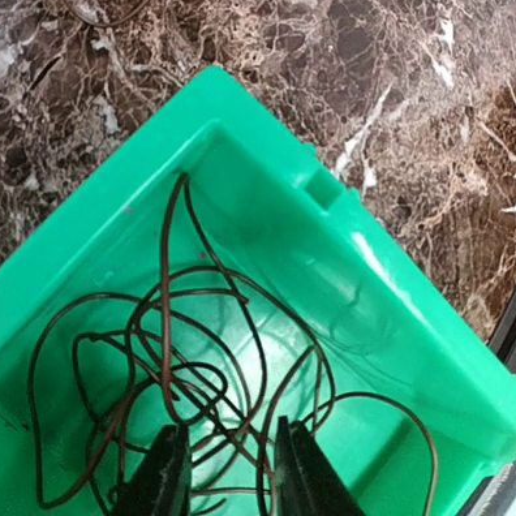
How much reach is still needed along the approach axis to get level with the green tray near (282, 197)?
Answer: Still 24 mm.
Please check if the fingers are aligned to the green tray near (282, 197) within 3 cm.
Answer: no
